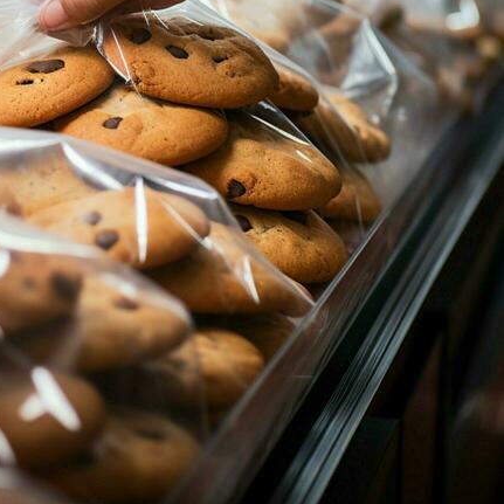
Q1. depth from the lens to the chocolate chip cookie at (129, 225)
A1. 905 mm

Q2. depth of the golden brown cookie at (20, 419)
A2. 797 mm

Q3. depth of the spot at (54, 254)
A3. 845 mm

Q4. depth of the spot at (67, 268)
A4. 841 mm

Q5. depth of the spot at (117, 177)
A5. 944 mm

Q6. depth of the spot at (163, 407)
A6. 843 mm

